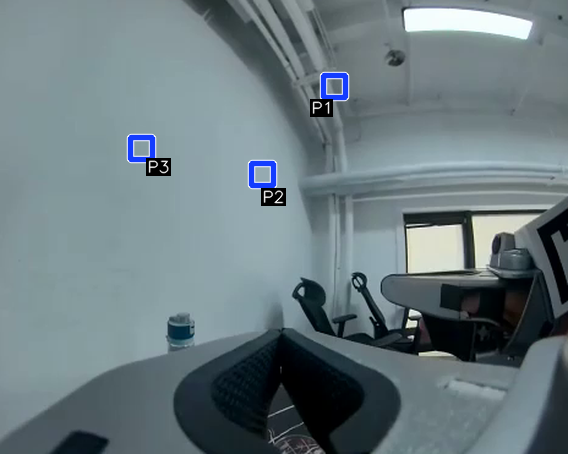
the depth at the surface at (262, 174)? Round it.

1.4m

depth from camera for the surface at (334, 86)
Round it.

1.9m

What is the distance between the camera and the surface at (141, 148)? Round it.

0.6m

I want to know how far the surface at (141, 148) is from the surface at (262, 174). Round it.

0.9m

